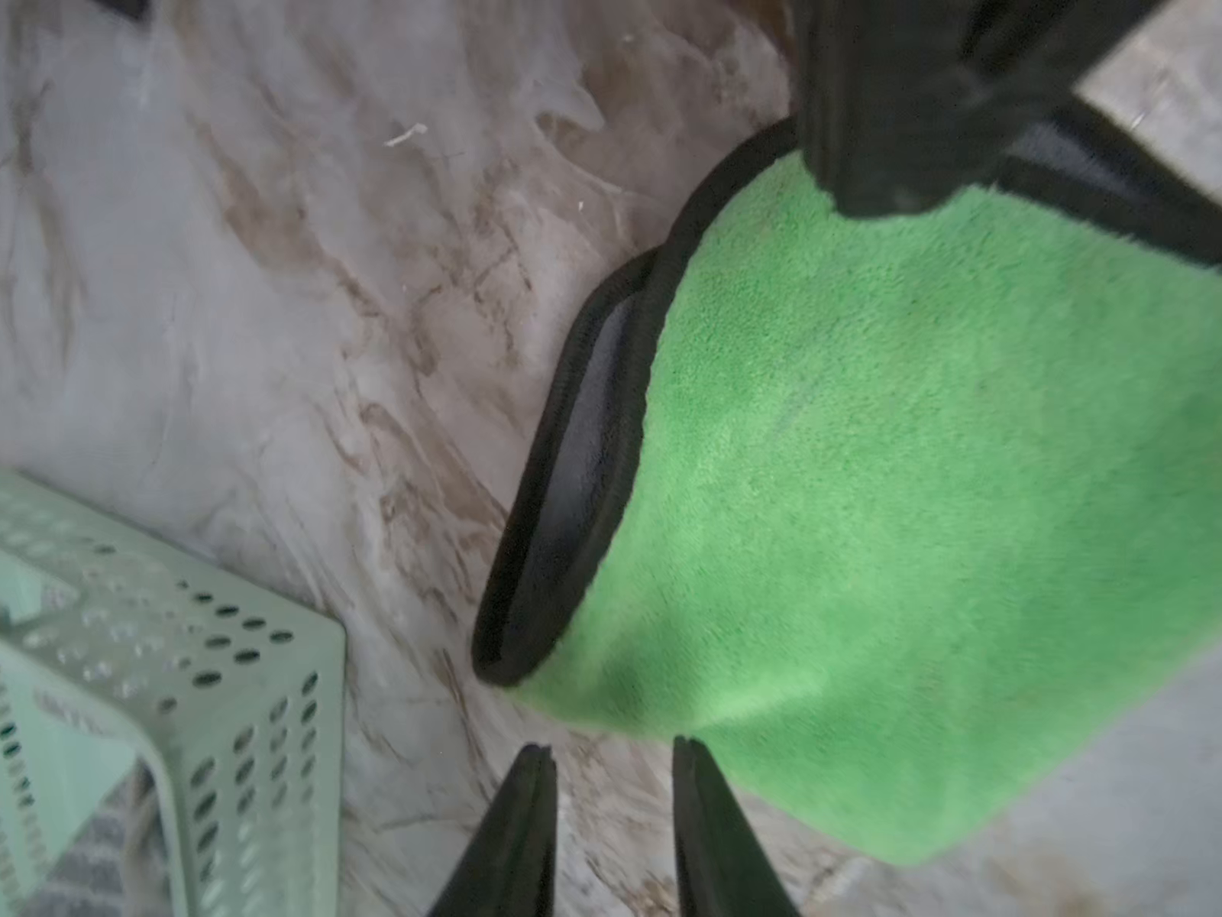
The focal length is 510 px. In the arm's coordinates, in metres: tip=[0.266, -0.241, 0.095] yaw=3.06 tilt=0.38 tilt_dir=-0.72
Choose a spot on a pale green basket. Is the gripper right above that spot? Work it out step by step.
Pale green basket: at (84, 654)
Going straight down, the gripper lands at: (695, 574)
Offset right in the picture: about -0.202 m
Offset up in the picture: about -0.027 m
Picture right, in the arm's axes = (cos(yaw), sin(yaw)) = (cos(3.06), sin(3.06)) = (-0.997, 0.082)
Picture up, in the arm's axes = (-sin(yaw), cos(yaw)) = (-0.082, -0.997)
Move = offset right * picture right + offset up * picture up = -0.202 * (-0.997, 0.082) + (-0.027) * (-0.082, -0.997) = (0.204, 0.010) m
Target = tip + move = (0.266, -0.241) + (0.204, 0.010) = (0.470, -0.231) m
Length of the move = sqrt(0.204^2 + 0.010^2) = 0.204 m
Lined up (within 0.02 m)? 0.204 >= 0.02, so no
